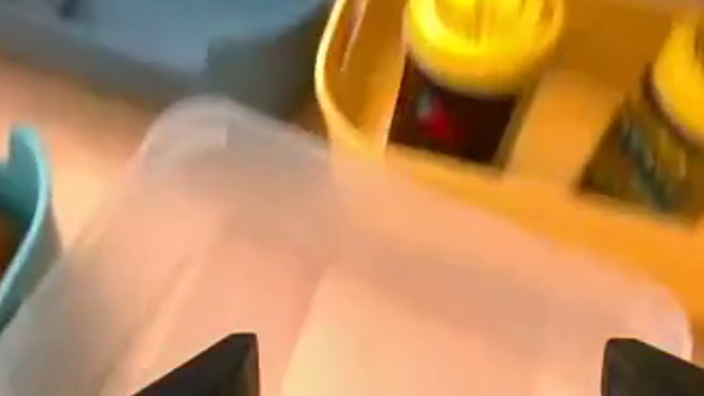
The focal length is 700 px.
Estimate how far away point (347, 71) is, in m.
0.27
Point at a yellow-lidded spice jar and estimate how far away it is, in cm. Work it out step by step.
Pixel: (484, 5)
Opposite edges: (404, 34), (543, 68)
Size in pixels = √((543 − 404)² + (68 − 34)²) = 143 px
Real size ≈ 4.4 cm
Distance from the camera = focal length × real size / size in pixels = 700 × 4.4 / 143 = 21.5 cm
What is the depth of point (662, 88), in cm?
22.4
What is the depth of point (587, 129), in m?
0.33
